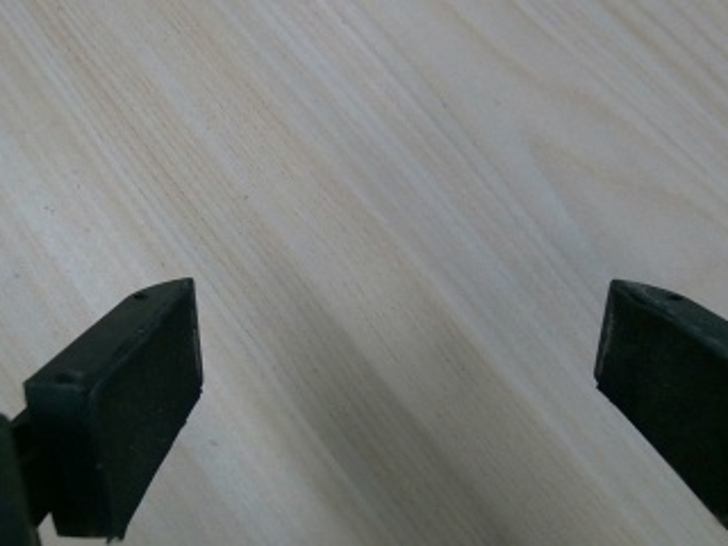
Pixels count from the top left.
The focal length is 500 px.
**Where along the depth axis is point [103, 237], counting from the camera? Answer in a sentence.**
The scene depth at point [103, 237] is 0.143 meters.

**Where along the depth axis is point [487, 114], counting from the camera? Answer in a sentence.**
The scene depth at point [487, 114] is 0.151 meters.

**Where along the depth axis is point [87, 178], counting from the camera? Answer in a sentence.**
The scene depth at point [87, 178] is 0.146 meters.

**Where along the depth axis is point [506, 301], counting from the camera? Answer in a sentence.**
The scene depth at point [506, 301] is 0.142 meters.

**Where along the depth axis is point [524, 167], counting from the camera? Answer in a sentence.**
The scene depth at point [524, 167] is 0.149 meters.

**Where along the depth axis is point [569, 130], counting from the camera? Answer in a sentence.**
The scene depth at point [569, 130] is 0.151 meters.

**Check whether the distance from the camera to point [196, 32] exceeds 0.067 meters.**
yes

